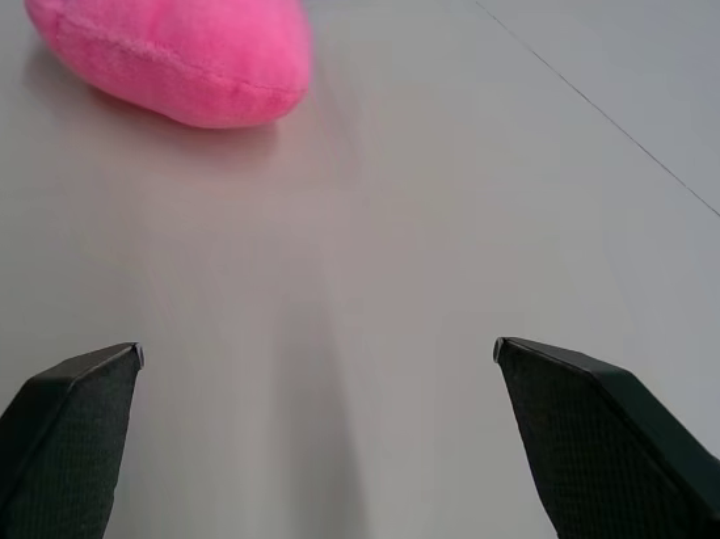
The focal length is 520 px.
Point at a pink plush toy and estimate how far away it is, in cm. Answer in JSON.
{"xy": [210, 63], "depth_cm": 16.4}
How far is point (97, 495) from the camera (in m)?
0.078
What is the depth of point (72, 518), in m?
0.069
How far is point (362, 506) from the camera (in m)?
0.140
